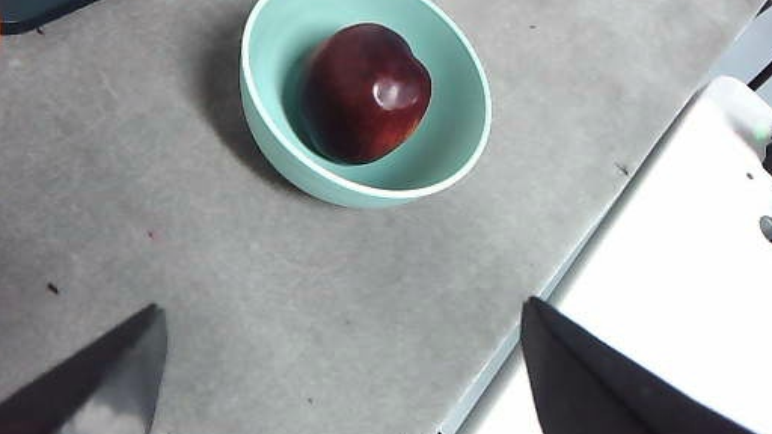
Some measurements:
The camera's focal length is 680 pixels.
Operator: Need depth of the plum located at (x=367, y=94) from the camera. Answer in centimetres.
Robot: Looks like 30.7 centimetres.
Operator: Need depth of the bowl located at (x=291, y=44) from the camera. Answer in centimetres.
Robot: Looks like 35.1 centimetres.
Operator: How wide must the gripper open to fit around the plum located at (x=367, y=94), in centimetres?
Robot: 5.8 centimetres wide.
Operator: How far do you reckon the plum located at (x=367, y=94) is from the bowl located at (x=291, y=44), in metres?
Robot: roughly 0.065 metres
